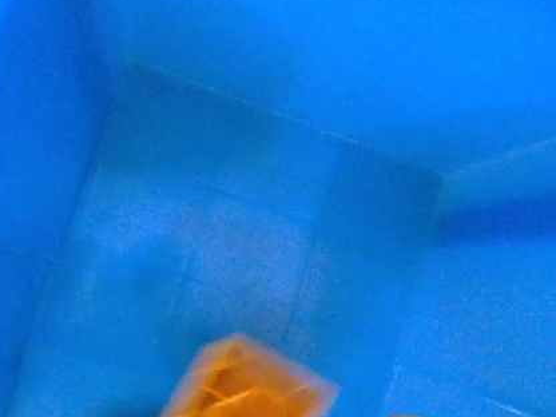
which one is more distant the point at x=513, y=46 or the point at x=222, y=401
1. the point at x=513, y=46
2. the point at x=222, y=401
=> 2
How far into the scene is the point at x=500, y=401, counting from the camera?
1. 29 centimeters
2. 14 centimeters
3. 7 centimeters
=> 2
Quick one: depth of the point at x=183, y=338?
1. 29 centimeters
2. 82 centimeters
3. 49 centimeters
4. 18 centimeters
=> 4
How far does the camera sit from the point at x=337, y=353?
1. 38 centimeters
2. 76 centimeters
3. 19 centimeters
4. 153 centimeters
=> 3
